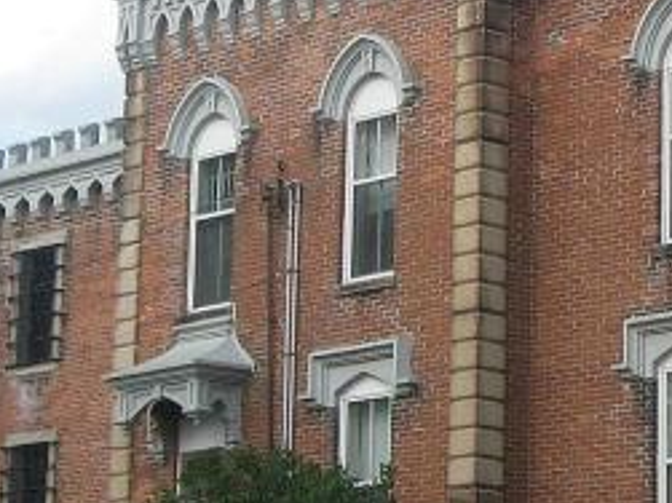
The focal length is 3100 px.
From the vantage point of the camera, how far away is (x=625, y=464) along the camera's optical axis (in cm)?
3212

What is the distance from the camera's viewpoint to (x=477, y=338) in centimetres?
3292

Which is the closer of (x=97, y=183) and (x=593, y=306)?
(x=593, y=306)

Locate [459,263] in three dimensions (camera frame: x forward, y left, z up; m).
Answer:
(33.35, -1.32, -0.13)

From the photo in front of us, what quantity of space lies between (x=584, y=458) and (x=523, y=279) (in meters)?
2.21

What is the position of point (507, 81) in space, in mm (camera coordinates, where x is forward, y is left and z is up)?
(33885, -1873, 1862)

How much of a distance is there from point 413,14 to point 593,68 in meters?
2.50

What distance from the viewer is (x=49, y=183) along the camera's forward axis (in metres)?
45.5

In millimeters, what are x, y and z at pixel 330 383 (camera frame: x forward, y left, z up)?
(35233, 58, -1500)

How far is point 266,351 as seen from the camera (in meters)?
36.0

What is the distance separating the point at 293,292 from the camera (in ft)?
117

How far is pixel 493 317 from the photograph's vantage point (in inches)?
1305

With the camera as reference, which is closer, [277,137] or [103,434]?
[277,137]

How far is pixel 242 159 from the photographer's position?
36.8 m

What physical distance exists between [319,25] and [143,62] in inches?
130

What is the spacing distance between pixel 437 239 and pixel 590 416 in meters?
2.83

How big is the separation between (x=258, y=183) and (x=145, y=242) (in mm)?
2185

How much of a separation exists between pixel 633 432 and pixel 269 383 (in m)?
5.40

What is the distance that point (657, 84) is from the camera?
107 feet

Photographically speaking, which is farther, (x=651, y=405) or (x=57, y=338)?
(x=57, y=338)

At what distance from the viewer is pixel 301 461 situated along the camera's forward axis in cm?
3361
